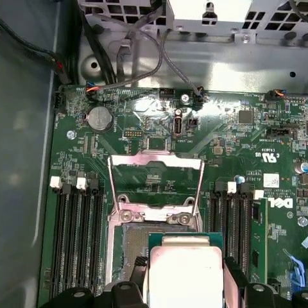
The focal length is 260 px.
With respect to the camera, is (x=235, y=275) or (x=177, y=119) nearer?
(x=235, y=275)

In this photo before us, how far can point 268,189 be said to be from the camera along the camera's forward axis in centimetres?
20.6

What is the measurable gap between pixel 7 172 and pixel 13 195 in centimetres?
1.7

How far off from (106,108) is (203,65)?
0.10m

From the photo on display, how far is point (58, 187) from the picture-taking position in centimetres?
19.6

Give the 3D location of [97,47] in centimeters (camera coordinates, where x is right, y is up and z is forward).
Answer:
(-5.2, 9.9, 23.8)

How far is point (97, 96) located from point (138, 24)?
0.07 metres

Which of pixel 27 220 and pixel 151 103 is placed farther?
pixel 151 103

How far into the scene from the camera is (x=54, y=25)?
0.721 feet

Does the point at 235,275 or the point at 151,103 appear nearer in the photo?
the point at 235,275

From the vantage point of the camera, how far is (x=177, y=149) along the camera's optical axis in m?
0.21

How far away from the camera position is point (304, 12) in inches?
7.78

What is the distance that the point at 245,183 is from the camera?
189 mm

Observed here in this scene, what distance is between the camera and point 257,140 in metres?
0.21

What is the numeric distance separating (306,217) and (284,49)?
0.505 feet

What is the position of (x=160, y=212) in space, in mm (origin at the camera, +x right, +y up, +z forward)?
(5, -46, 200)

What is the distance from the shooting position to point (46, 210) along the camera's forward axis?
0.687 ft
